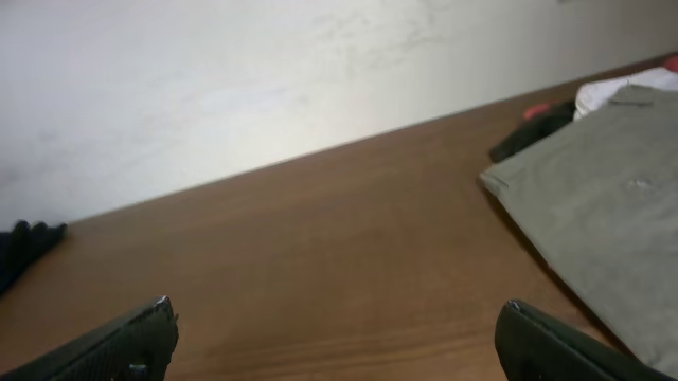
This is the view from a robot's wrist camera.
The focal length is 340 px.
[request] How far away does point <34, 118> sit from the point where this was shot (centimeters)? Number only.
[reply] 58.4
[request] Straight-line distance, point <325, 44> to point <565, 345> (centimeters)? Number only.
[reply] 54.7
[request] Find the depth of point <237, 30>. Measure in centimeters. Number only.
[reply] 52.9
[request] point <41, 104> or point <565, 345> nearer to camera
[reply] point <565, 345>
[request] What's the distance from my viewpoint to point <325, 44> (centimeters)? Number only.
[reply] 54.5
